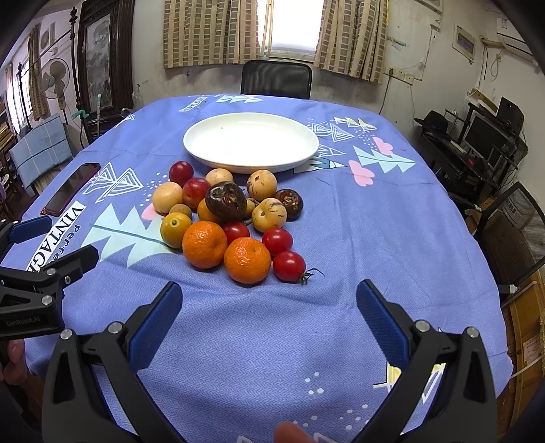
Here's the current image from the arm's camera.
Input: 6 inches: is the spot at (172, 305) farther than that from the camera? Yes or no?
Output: no
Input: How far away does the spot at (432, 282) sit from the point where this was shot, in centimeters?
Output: around 19.9 centimeters
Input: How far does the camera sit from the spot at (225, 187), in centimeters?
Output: around 21.6 centimeters
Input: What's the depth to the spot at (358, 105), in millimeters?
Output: around 1279 millimeters
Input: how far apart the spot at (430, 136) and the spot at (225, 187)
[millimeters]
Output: around 1631 millimeters
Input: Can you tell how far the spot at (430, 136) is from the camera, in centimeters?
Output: around 110.7 centimeters
